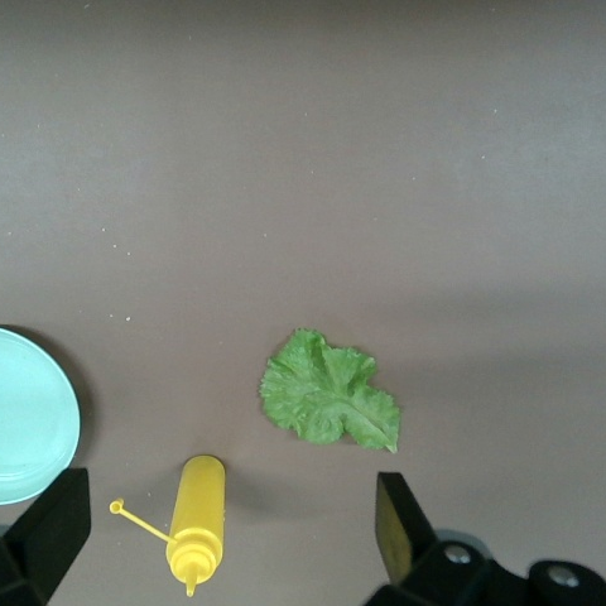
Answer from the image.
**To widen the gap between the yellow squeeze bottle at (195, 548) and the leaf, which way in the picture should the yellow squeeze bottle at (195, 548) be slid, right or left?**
Left.

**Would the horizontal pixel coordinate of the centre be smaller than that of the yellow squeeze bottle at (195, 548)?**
No.

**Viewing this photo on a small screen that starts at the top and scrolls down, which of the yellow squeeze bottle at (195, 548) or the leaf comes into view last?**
The yellow squeeze bottle.

